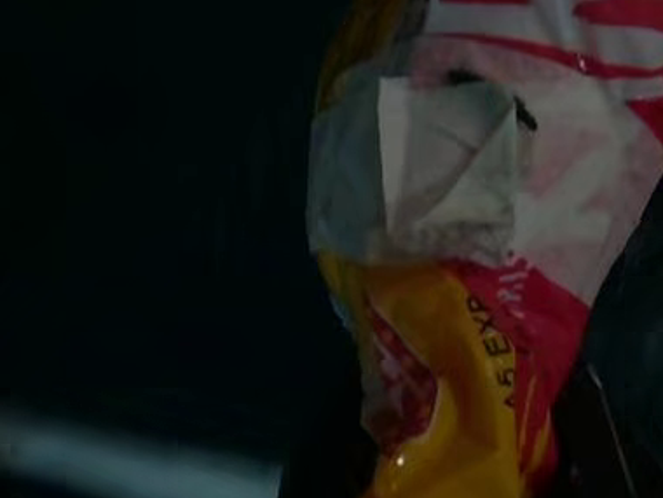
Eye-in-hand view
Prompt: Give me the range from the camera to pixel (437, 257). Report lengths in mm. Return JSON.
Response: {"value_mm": 67}

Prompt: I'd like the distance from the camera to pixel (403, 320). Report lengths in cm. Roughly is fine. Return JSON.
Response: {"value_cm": 7}

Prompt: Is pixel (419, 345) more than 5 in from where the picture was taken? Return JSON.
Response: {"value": false}

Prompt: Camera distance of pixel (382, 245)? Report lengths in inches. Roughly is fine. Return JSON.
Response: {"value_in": 3}

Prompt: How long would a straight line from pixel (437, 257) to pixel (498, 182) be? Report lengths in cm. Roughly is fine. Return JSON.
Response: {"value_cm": 1}

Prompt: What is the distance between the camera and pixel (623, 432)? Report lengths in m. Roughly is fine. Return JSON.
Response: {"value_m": 0.07}

